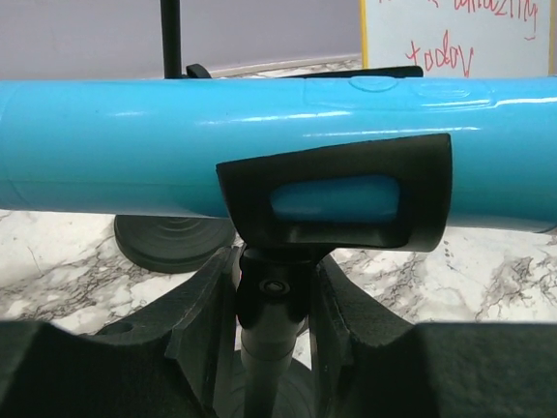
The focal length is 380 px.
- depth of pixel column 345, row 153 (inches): 2.7
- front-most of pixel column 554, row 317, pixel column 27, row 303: pixel column 27, row 303
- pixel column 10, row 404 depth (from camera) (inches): 1.2
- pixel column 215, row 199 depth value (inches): 3.2
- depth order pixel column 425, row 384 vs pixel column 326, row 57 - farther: pixel column 326, row 57
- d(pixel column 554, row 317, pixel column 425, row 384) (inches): 16.6
